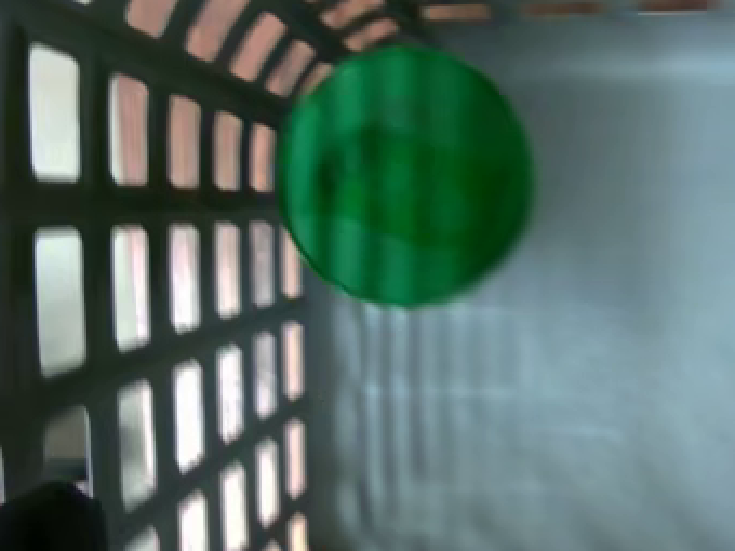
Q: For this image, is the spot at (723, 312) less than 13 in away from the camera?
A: Yes
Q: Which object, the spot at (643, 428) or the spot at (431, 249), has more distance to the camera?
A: The spot at (643, 428)
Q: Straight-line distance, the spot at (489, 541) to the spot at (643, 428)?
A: 2.9 in
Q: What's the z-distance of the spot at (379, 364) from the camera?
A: 10.8 in
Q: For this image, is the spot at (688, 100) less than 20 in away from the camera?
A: Yes
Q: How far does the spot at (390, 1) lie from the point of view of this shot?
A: 9.4 in
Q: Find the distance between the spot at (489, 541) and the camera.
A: 10.5 in
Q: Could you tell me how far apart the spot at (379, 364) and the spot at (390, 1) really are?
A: 5.2 in
